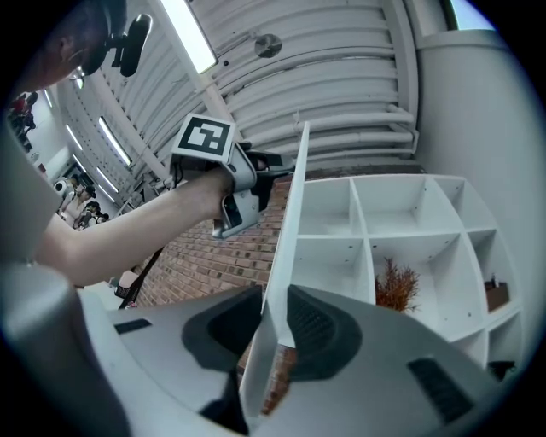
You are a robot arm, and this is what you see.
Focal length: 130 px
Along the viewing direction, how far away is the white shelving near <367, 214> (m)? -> approx. 0.624 m
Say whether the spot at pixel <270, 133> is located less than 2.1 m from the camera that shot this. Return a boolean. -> true
